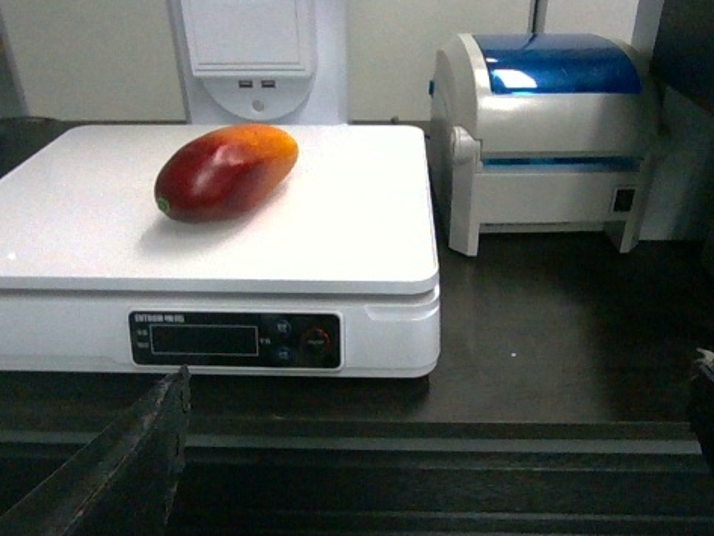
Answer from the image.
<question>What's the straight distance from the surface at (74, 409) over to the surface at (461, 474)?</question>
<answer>25.6 centimetres</answer>
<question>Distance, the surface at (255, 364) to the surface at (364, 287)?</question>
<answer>8.5 centimetres</answer>
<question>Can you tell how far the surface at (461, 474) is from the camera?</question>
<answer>40.9 centimetres</answer>
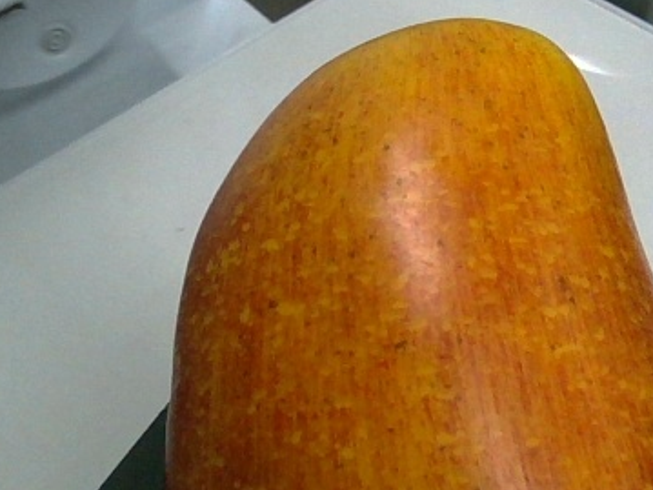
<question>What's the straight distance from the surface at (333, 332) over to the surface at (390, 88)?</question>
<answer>2.7 centimetres</answer>
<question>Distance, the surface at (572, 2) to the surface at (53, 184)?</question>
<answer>20.3 centimetres</answer>
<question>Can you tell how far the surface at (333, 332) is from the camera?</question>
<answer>6.2 centimetres</answer>
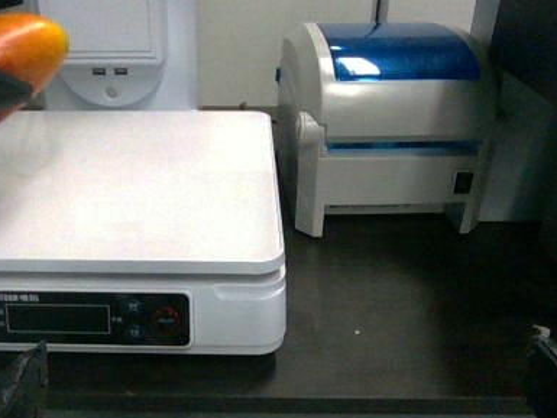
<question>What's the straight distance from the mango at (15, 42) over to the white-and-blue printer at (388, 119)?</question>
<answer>30.2 centimetres</answer>
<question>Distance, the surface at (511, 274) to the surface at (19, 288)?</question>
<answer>40.3 centimetres</answer>
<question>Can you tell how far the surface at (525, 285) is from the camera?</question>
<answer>51.0 centimetres</answer>
